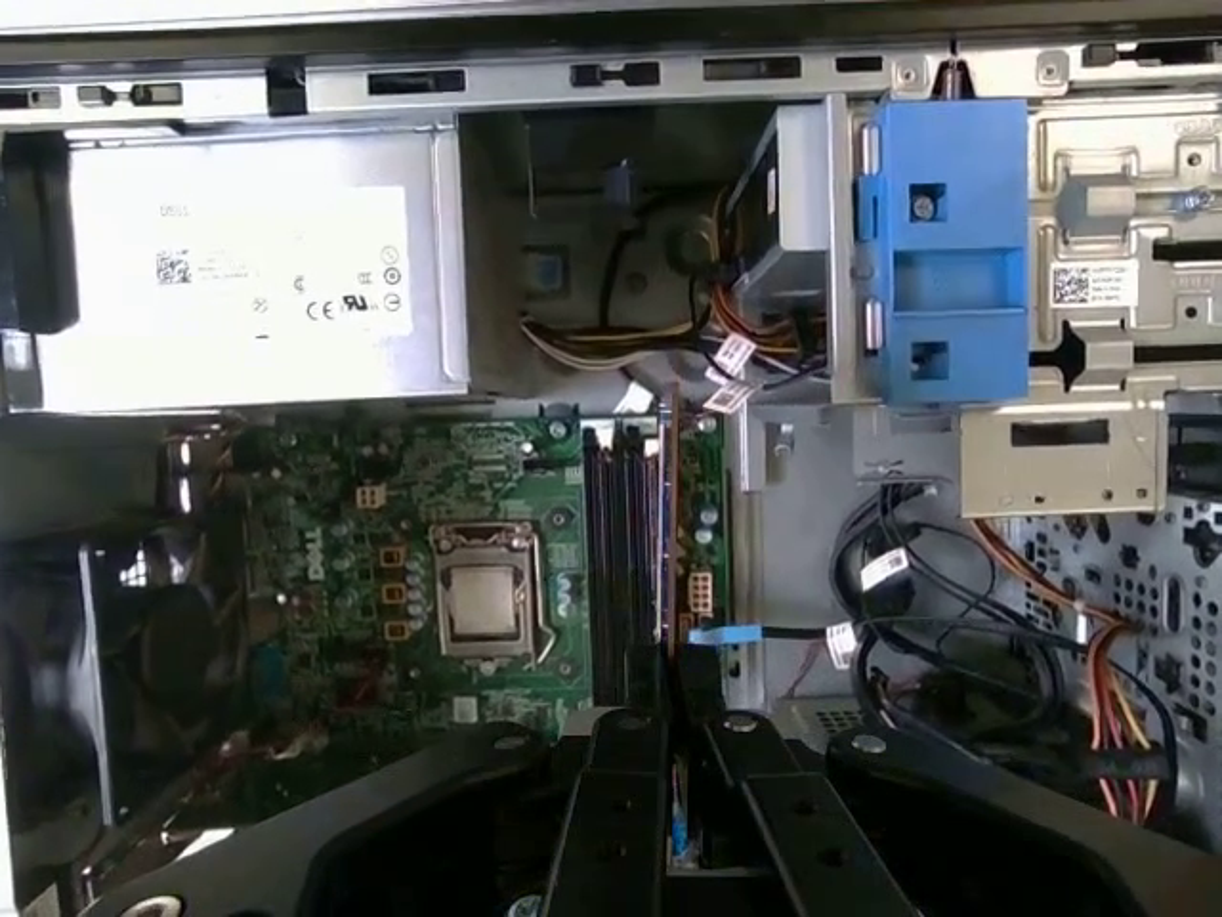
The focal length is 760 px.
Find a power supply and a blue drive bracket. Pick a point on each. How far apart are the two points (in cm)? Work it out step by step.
Power supply: pixel (251, 268), depth ≈ 22.0 cm
Blue drive bracket: pixel (946, 251), depth ≈ 20.7 cm
Difference across the image ≈ 19.8 cm
Depth difference = 22.0 - 20.7 = 1.3 cm
Distance = sqrt(difference across the image^2 + depth difference^2) = sqrt(19.8^2 + 1.3^2) = 19.8 cm
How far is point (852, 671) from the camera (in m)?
0.34
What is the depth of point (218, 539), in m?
0.30
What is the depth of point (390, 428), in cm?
36.7
